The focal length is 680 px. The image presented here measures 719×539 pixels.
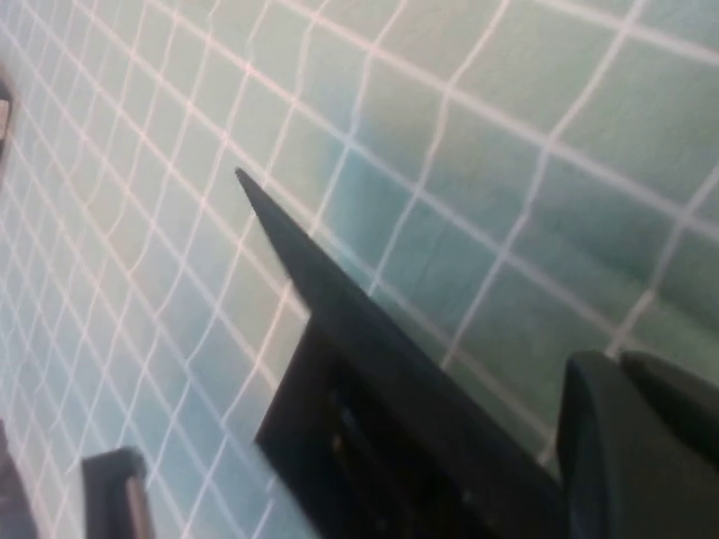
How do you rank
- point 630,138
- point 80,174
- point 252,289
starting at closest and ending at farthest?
point 630,138 → point 252,289 → point 80,174

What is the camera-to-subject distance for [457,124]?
245 millimetres

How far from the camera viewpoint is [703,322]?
0.592 ft

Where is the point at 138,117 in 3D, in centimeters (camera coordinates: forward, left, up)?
(45.1, 14.4, 11.0)

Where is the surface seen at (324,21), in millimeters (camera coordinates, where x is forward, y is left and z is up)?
(308, 15, 118)

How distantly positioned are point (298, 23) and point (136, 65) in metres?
0.182

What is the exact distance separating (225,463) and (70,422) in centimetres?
20.7

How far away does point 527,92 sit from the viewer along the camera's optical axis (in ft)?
0.736

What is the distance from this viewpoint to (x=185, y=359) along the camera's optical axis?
1.258 ft

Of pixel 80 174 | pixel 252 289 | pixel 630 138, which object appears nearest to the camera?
pixel 630 138

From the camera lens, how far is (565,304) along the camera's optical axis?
209mm

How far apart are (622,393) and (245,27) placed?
31.9 cm

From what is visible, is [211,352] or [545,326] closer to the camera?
[545,326]

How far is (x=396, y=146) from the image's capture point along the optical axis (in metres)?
0.268

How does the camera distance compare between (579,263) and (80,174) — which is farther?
(80,174)

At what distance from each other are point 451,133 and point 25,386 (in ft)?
1.564

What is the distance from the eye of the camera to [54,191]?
563 mm

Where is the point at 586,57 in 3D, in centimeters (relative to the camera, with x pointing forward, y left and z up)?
(20.9, -7.0, 6.9)

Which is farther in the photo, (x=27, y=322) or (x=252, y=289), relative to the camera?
(x=27, y=322)

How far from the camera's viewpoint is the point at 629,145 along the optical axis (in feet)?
0.647

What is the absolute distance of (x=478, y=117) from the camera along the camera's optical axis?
0.782 ft

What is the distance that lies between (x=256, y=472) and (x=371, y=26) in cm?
20.9

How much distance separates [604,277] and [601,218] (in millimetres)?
18
